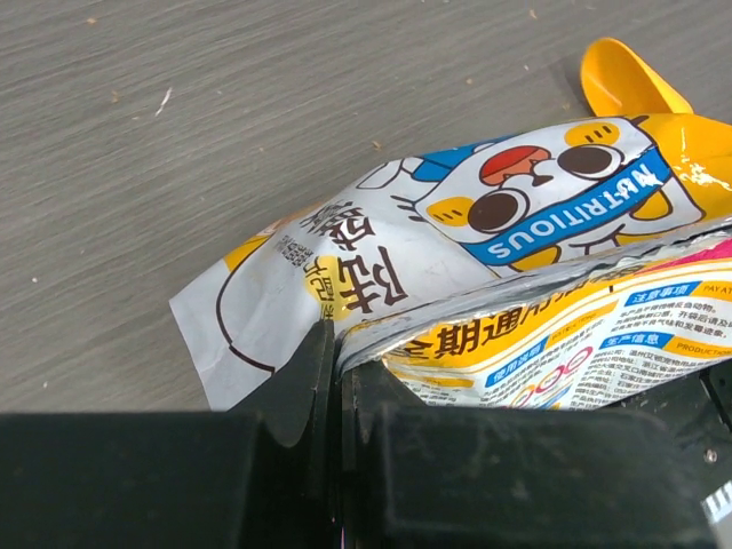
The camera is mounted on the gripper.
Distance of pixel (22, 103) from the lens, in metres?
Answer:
0.343 m
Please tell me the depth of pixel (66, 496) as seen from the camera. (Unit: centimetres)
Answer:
3.0 cm
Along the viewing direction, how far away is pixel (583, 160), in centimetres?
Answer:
18.2 cm
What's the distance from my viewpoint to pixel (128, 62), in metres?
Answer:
0.364 m
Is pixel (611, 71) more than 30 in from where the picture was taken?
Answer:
nope
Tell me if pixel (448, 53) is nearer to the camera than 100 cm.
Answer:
yep
